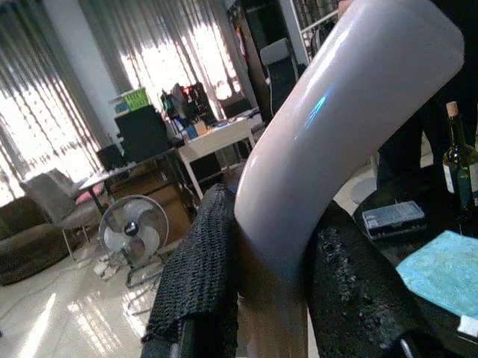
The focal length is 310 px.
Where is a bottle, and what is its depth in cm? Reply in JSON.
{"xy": [460, 158], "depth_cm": 70.2}
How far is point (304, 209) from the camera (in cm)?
6.8
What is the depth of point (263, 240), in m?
0.073
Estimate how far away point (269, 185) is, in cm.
6.9
